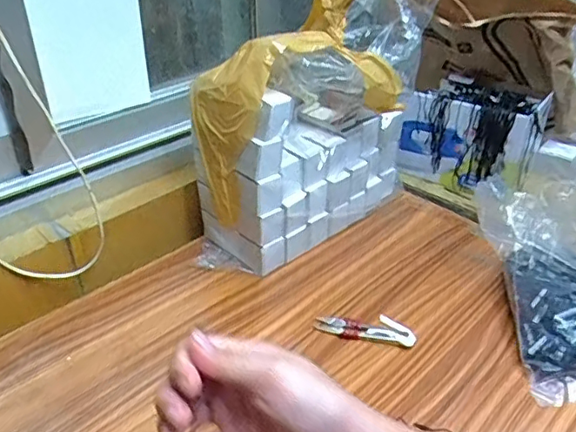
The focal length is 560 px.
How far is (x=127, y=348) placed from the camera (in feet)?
1.973

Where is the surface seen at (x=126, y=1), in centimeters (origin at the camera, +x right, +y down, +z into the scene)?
(-19.2, -25.5, 66.8)

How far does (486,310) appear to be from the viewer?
25.25 inches

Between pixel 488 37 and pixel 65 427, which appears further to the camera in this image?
pixel 488 37

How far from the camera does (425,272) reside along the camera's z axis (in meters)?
0.710

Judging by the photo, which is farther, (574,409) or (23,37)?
(23,37)

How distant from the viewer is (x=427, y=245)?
0.750 metres

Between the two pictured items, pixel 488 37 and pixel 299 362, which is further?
pixel 488 37

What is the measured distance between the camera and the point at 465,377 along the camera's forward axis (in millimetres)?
566

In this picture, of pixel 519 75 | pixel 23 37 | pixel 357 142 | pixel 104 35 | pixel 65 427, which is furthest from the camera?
pixel 519 75

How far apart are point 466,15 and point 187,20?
425 mm

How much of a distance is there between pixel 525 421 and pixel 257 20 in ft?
2.076

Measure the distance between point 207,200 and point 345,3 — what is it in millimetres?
290

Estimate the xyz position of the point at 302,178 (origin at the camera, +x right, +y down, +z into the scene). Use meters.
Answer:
(0.017, -0.046, 0.685)

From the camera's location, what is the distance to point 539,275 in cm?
60.8

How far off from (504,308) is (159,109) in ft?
1.624

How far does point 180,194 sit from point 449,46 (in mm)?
457

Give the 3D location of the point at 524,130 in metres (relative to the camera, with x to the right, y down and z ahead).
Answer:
(0.323, -0.117, 0.769)

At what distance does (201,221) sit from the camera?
2.525ft

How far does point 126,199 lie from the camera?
28.54 inches

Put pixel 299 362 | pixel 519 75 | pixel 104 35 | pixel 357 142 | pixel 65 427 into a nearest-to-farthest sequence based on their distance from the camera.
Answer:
pixel 299 362 < pixel 65 427 < pixel 104 35 < pixel 357 142 < pixel 519 75

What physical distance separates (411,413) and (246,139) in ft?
1.067

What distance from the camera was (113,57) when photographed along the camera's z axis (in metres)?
0.687
